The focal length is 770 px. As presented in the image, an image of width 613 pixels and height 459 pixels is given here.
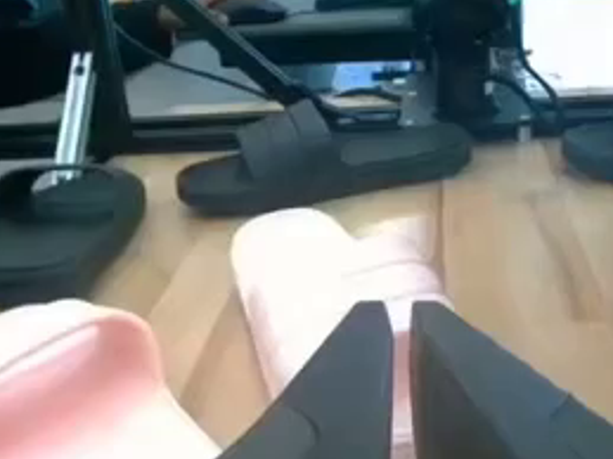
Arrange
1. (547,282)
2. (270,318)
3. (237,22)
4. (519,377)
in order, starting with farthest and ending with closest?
(237,22), (547,282), (270,318), (519,377)

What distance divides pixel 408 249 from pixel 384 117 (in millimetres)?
354

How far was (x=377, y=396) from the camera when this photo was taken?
7.6 centimetres

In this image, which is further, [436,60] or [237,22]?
[237,22]

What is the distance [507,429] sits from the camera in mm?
68

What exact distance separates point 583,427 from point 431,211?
1.708 feet

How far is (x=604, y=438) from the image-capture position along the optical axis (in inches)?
2.61

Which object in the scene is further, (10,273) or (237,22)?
(237,22)

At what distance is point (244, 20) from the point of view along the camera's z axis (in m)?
1.102

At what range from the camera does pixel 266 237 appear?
0.486m

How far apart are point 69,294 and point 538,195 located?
0.351 m

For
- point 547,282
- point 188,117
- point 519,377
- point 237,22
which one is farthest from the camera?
point 237,22

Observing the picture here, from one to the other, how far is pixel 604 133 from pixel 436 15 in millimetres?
183

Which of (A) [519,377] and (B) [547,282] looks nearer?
(A) [519,377]

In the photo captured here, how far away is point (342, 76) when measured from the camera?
101.9cm

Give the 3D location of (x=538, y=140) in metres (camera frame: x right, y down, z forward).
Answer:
(0.217, -0.083, 0.705)

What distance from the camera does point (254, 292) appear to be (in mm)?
429

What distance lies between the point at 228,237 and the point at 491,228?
192 mm

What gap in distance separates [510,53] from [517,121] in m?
0.122

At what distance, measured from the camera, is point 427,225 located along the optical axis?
0.562 meters

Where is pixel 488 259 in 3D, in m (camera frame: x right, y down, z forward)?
(0.120, 0.019, 0.502)

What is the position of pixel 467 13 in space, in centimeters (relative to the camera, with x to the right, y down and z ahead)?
(14.6, -19.7, 68.3)

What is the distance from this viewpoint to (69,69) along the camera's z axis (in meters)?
0.815
